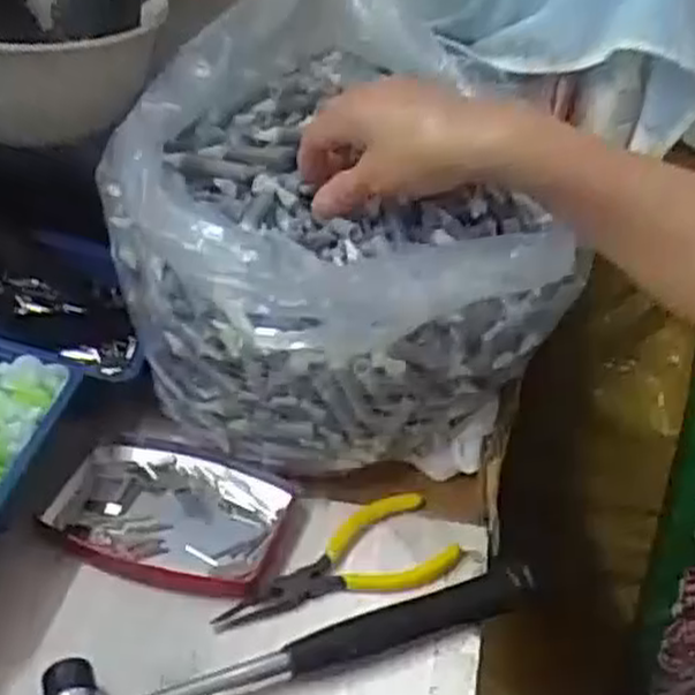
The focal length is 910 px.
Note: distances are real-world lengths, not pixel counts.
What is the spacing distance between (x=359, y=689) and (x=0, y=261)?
1.094ft

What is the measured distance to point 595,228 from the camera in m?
0.446

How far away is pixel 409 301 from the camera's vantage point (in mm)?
424

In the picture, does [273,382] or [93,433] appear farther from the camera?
[93,433]

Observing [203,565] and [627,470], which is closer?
[203,565]

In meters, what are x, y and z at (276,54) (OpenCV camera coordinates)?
(-0.043, -0.177, 0.551)

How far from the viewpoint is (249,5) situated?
56.8 centimetres

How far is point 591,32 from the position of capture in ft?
1.627

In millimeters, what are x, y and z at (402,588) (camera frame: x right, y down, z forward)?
(28, 120, 456)

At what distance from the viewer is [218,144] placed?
524 millimetres

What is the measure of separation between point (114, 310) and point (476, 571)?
10.72 inches

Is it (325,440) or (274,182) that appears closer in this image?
(325,440)

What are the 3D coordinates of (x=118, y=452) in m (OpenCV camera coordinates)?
(-0.128, 0.059, 0.509)

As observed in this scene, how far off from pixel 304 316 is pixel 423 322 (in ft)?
0.190

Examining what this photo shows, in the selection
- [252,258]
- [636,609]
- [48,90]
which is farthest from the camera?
[636,609]

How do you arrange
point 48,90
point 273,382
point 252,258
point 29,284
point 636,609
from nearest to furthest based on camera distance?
point 252,258 → point 273,382 → point 48,90 → point 29,284 → point 636,609

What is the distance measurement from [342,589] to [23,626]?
0.155 meters

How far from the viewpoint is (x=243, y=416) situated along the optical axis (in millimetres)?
474

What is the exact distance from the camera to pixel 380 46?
54.7 centimetres

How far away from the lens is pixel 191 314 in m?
0.458

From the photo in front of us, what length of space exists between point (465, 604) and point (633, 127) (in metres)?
0.279

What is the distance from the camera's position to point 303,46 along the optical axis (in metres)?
0.583

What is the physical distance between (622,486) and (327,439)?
229 millimetres
